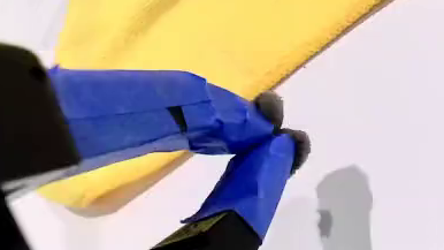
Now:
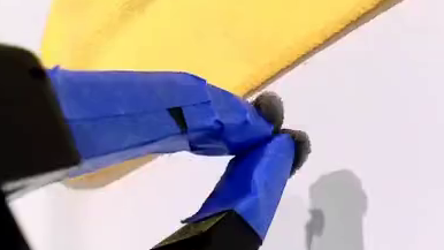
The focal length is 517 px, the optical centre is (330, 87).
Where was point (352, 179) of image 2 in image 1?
[359, 175]
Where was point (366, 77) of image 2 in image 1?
[364, 75]
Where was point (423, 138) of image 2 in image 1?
[425, 129]
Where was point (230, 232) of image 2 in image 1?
on the gripper
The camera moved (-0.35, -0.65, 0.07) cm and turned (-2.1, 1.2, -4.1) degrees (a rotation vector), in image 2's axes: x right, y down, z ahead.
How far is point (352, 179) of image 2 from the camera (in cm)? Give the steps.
Same point in image 1: (359, 175)
Lens distortion: small
With the camera's turn undone = (359, 175) rotated by (2.1, -1.2, 4.1) degrees = (342, 157)
Shift in y = 157 − 179 = -22 px
Pixels from centre = 157 − 87 = 70 px
Depth = (focal length × move down − pixels from centre × move ahead) ÷ shift = (517 × (-0.65) − 70 × 0.07) ÷ (-22) = (-336.05 − 4.9) ÷ (-22) = -340.95 ÷ (-22) = 15.5 cm
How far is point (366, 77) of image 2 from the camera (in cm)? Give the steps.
Same point in image 1: (364, 75)
Lens distortion: small
With the camera's turn undone = (364, 75) rotated by (2.1, -1.2, 4.1) degrees = (355, 58)
Shift in y = 58 − 77 = -19 px
Pixels from centre = 58 − 87 = -29 px
Depth = (focal length × move down − pixels from centre × move ahead) ÷ shift = (517 × (-0.65) − (-29) × 0.07) ÷ (-19) = (-336.05 − (-2.03)) ÷ (-19) = -334.02 ÷ (-19) = 17.6 cm
